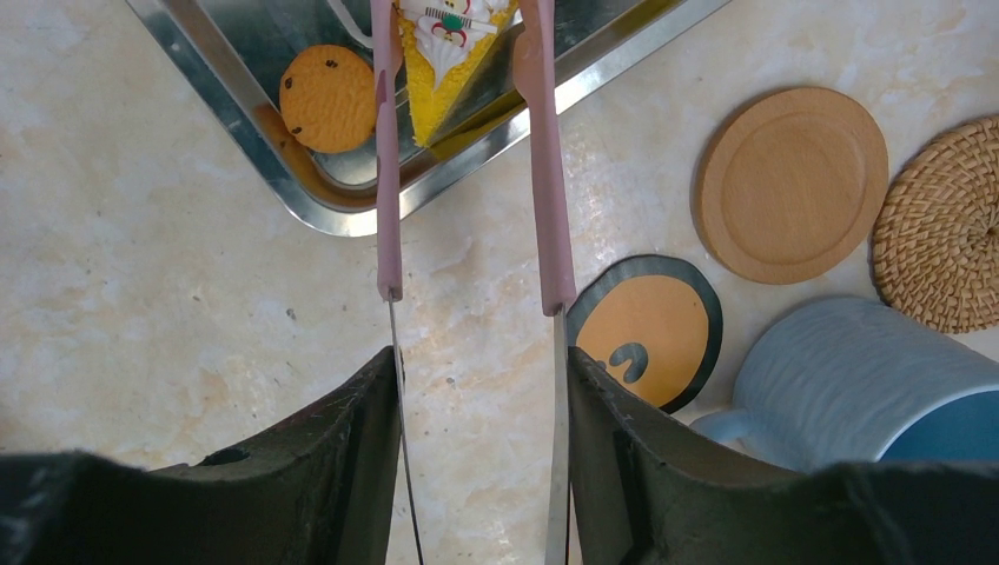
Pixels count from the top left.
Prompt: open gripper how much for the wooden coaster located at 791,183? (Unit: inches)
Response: about 3.6 in

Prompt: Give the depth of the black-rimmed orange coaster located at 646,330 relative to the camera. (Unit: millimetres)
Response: about 253 mm

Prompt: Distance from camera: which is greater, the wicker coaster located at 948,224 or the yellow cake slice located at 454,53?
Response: the wicker coaster

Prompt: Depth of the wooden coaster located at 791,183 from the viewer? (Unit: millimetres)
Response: about 233 mm

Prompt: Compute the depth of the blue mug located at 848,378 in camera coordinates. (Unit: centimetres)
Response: about 20.5 cm

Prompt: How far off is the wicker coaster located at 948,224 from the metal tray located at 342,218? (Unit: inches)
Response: about 11.2 in

